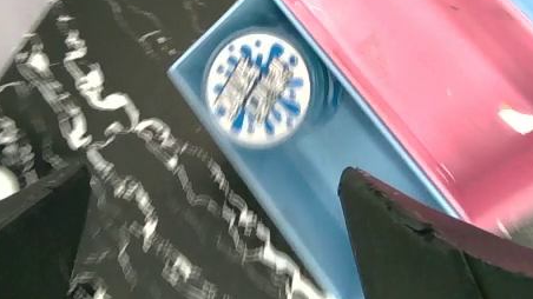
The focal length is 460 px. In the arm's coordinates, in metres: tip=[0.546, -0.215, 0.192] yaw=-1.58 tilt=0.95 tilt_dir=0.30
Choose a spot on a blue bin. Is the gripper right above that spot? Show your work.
Blue bin: pixel (328, 152)
Going straight down, the gripper lands at: (315, 153)
Error right in the picture ~ 0.008 m
Error up in the picture ~ 0.001 m
Picture right, in the arm's axes = (cos(yaw), sin(yaw)) = (cos(-1.58), sin(-1.58)) = (-0.009, -1.000)
Picture up, in the arm's axes = (-sin(yaw), cos(yaw)) = (1.000, -0.009)
Move = error right * picture right + error up * picture up = 0.008 * (-0.009, -1.000) + 0.001 * (1.000, -0.009) = (0.001, -0.008) m
Target = tip + move = (0.546, -0.215) + (0.001, -0.008) = (0.547, -0.223) m
Length of the move = sqrt(0.001**2 + (-0.008)**2) = 0.008 m
Lined up (within 0.02 m)? 0.008 < 0.02, so yes
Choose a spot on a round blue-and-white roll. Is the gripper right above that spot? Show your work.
Round blue-and-white roll: pixel (257, 88)
Going straight down, the gripper lands at: (315, 153)
Error right in the picture ~ -0.016 m
Error up in the picture ~ 0.037 m
Picture right, in the arm's axes = (cos(yaw), sin(yaw)) = (cos(-1.58), sin(-1.58)) = (-0.009, -1.000)
Picture up, in the arm's axes = (-sin(yaw), cos(yaw)) = (1.000, -0.009)
Move = error right * picture right + error up * picture up = -0.016 * (-0.009, -1.000) + 0.037 * (1.000, -0.009) = (0.037, 0.016) m
Target = tip + move = (0.546, -0.215) + (0.037, 0.016) = (0.583, -0.199) m
Length of the move = sqrt(0.037**2 + 0.016**2) = 0.040 m
Lined up (within 0.02 m)? 0.040 >= 0.02, so no
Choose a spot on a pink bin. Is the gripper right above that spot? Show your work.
Pink bin: pixel (433, 68)
Going straight down, the gripper lands at: (315, 153)
Error right in the picture ~ 0.071 m
Error up in the picture ~ 0.053 m
Picture right, in the arm's axes = (cos(yaw), sin(yaw)) = (cos(-1.58), sin(-1.58)) = (-0.009, -1.000)
Picture up, in the arm's axes = (-sin(yaw), cos(yaw)) = (1.000, -0.009)
Move = error right * picture right + error up * picture up = 0.071 * (-0.009, -1.000) + 0.053 * (1.000, -0.009) = (0.052, -0.071) m
Target = tip + move = (0.546, -0.215) + (0.052, -0.071) = (0.598, -0.286) m
Length of the move = sqrt(0.052**2 + (-0.071)**2) = 0.088 m
Lined up (within 0.02 m)? 0.088 >= 0.02, so no
